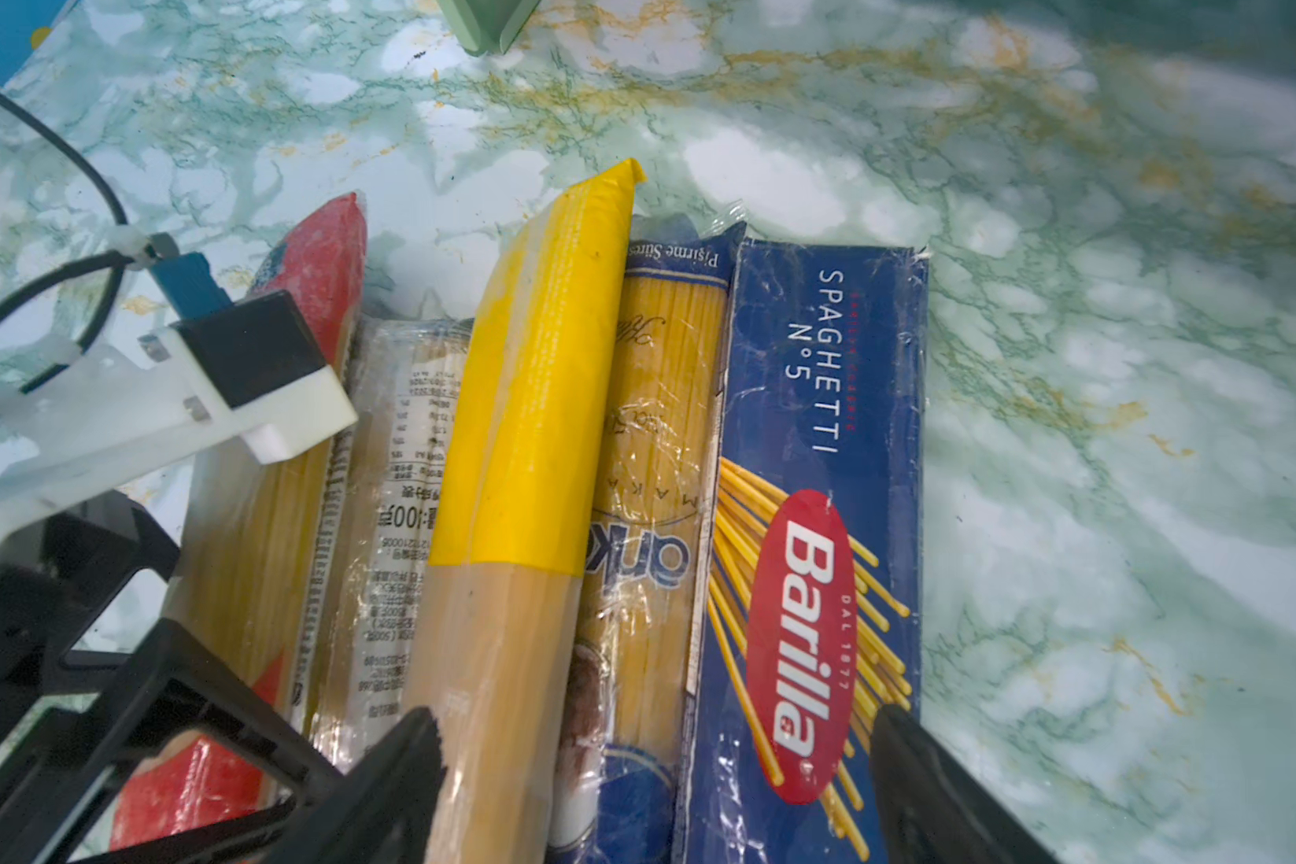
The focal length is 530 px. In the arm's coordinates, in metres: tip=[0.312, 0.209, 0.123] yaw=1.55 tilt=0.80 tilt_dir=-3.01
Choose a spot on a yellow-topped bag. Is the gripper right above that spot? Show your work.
Yellow-topped bag: pixel (541, 385)
Spot straight below the gripper: (685, 682)
Offset right in the image ≈ -0.044 m
Offset up in the image ≈ 0.087 m
Image right, in the arm's axes = (cos(yaw), sin(yaw)) = (cos(1.55), sin(1.55)) = (0.021, 1.000)
Image up, in the arm's axes = (-sin(yaw), cos(yaw)) = (-1.000, 0.021)
Move = offset right × image right + offset up × image up = -0.044 × (0.021, 1.000) + 0.087 × (-1.000, 0.021) = (-0.088, -0.042) m
Target = tip + move = (0.312, 0.209) + (-0.088, -0.042) = (0.224, 0.167) m
Distance to move = √((-0.088)² + (-0.042)²) = 0.098 m
Lined up (within 0.02 m)? 0.098 ≥ 0.02, so no
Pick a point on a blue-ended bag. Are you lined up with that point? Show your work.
Blue-ended bag: pixel (655, 432)
Spot straight below the gripper: (685, 682)
Offset right in the image ≈ -0.009 m
Offset up in the image ≈ 0.078 m
Image right, in the arm's axes = (cos(yaw), sin(yaw)) = (cos(1.55), sin(1.55)) = (0.021, 1.000)
Image up, in the arm's axes = (-sin(yaw), cos(yaw)) = (-1.000, 0.021)
Move = offset right × image right + offset up × image up = -0.009 × (0.021, 1.000) + 0.078 × (-1.000, 0.021) = (-0.078, -0.007) m
Target = tip + move = (0.312, 0.209) + (-0.078, -0.007) = (0.234, 0.202) m
Distance to move = √((-0.078)² + (-0.007)²) = 0.078 m
Lined up (within 0.02 m)? 0.078 ≥ 0.02, so no
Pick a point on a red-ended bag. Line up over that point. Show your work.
Red-ended bag: pixel (313, 275)
Spot straight below the gripper: (685, 682)
Offset right in the image ≈ -0.152 m
Offset up in the image ≈ 0.146 m
Image right, in the arm's axes = (cos(yaw), sin(yaw)) = (cos(1.55), sin(1.55)) = (0.021, 1.000)
Image up, in the arm's axes = (-sin(yaw), cos(yaw)) = (-1.000, 0.021)
Move = offset right × image right + offset up × image up = -0.152 × (0.021, 1.000) + 0.146 × (-1.000, 0.021) = (-0.149, -0.149) m
Target = tip + move = (0.312, 0.209) + (-0.149, -0.149) = (0.163, 0.060) m
Distance to move = √((-0.149)² + (-0.149)²) = 0.211 m
Lined up already (within 0.02 m)? 0.211 ≥ 0.02, so no
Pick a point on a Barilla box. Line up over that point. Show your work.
Barilla box: pixel (821, 463)
Spot straight below the gripper: (685, 682)
Offset right in the image ≈ 0.047 m
Offset up in the image ≈ 0.064 m
Image right, in the arm's axes = (cos(yaw), sin(yaw)) = (cos(1.55), sin(1.55)) = (0.021, 1.000)
Image up, in the arm's axes = (-sin(yaw), cos(yaw)) = (-1.000, 0.021)
Move = offset right × image right + offset up × image up = 0.047 × (0.021, 1.000) + 0.064 × (-1.000, 0.021) = (-0.063, 0.048) m
Target = tip + move = (0.312, 0.209) + (-0.063, 0.048) = (0.249, 0.257) m
Distance to move = √((-0.063)² + 0.048²) = 0.079 m
Lined up already (within 0.02 m)? 0.079 ≥ 0.02, so no
